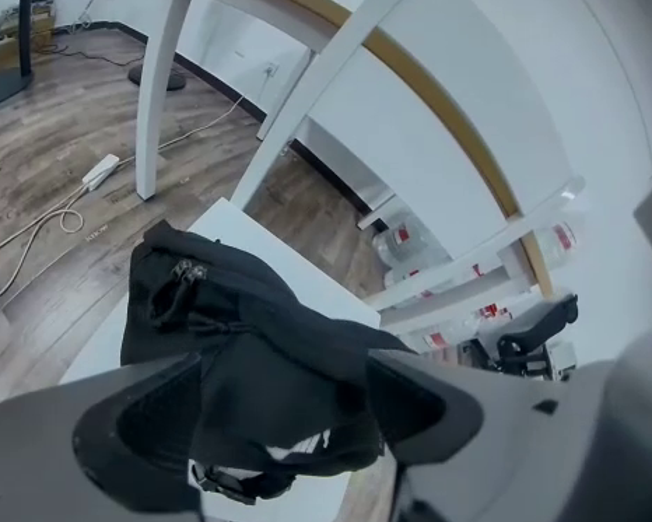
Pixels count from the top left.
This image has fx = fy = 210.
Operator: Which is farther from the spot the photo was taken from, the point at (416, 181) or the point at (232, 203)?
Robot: the point at (232, 203)
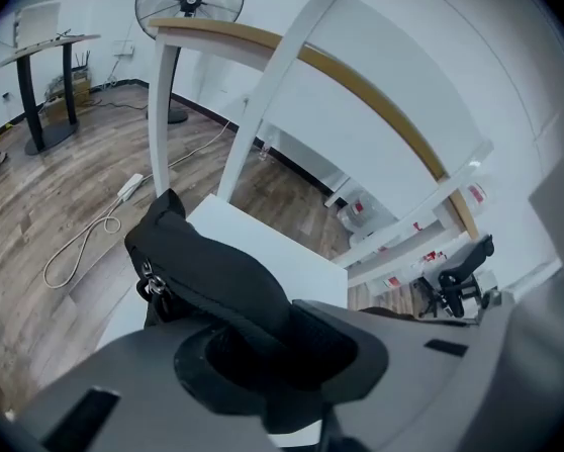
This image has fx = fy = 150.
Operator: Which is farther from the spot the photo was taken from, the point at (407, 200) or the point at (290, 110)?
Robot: the point at (407, 200)
